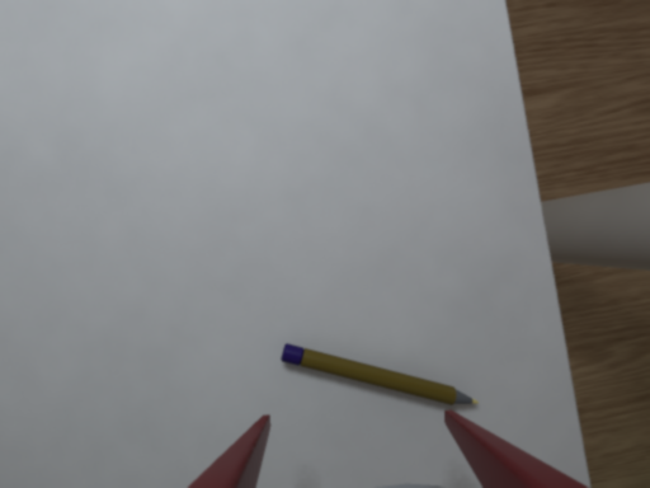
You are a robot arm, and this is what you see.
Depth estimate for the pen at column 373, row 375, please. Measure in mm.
It's about 187 millimeters away.

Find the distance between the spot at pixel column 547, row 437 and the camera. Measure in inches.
I'd estimate 7.8 inches.

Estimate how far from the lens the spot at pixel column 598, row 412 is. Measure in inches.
The camera is 33.8 inches from the spot at pixel column 598, row 412.

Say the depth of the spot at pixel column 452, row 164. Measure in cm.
Its depth is about 19.7 centimeters.

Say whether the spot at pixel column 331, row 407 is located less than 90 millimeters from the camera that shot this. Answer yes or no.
No

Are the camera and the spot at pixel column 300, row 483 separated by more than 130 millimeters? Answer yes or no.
Yes

